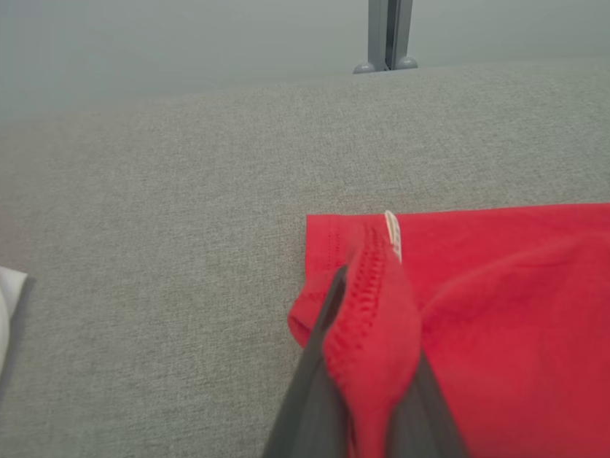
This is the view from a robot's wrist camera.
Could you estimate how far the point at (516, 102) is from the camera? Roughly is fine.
284 millimetres

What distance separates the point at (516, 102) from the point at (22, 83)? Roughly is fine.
713 millimetres

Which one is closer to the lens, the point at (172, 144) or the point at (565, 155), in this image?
the point at (565, 155)

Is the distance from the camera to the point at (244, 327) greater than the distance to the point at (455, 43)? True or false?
false

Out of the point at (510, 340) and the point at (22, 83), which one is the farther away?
the point at (22, 83)

